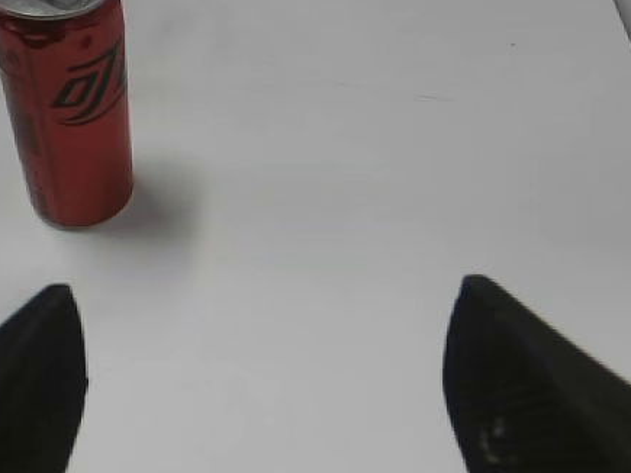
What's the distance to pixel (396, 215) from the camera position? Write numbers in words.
four hundred one millimetres
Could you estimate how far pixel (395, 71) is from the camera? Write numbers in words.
four hundred seventy-one millimetres
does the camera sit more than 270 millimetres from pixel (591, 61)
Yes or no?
yes
